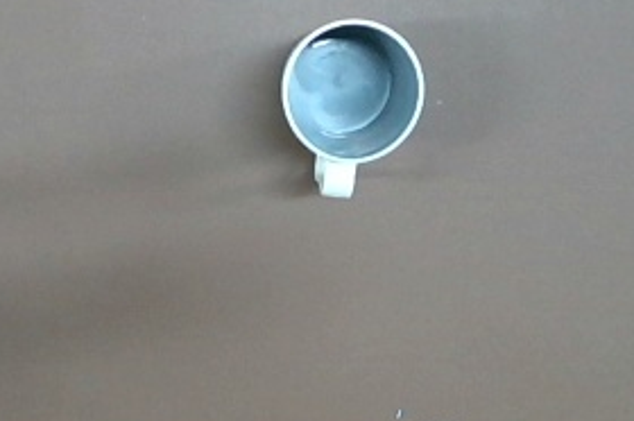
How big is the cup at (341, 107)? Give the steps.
Actual size ≈ 8.9 cm
Edge pixels: (294, 130), (419, 72)
Size in pixels = √((419 - 294)² + (130 - 72)²) = 138 px
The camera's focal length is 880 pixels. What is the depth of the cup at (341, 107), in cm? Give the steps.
Depth = focal length × actual size / size in pixels = 880 × 8.9 / 138 = 56.8 cm
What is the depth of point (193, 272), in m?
0.626
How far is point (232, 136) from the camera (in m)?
0.614
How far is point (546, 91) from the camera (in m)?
0.600
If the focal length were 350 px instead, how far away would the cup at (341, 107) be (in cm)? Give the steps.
Depth = focal length × actual size / size in pixels = 350 × 8.9 / 138 = 22.6 cm
